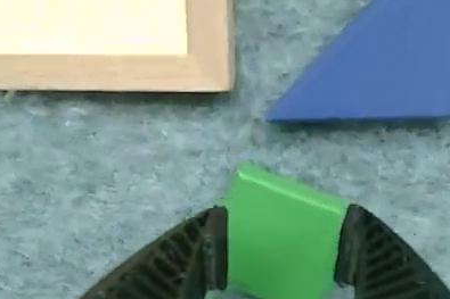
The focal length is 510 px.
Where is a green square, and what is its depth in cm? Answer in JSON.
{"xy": [279, 256], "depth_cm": 13.7}
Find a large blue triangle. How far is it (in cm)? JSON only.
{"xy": [392, 41], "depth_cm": 11.7}
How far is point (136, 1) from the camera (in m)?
0.127
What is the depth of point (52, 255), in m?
0.153
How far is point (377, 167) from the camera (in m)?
0.136
